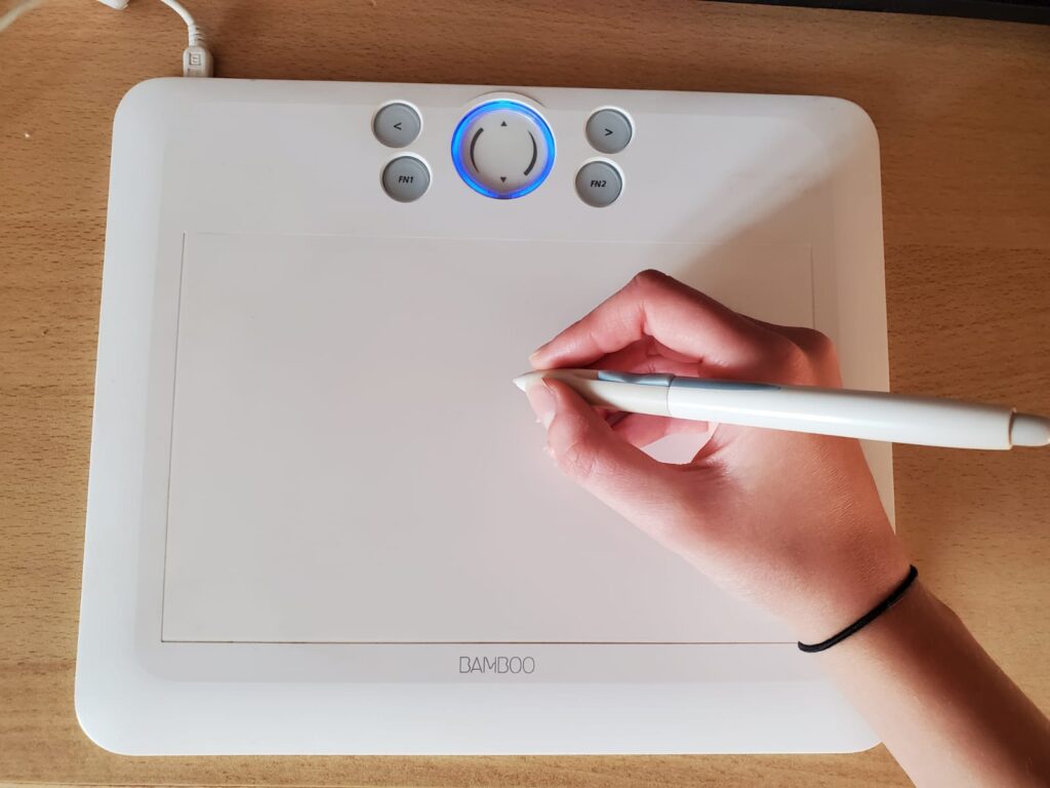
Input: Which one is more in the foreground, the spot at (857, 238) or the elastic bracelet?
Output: the elastic bracelet
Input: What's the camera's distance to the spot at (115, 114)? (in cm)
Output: around 39.6cm
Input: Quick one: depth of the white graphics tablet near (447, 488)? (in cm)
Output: around 36.8cm
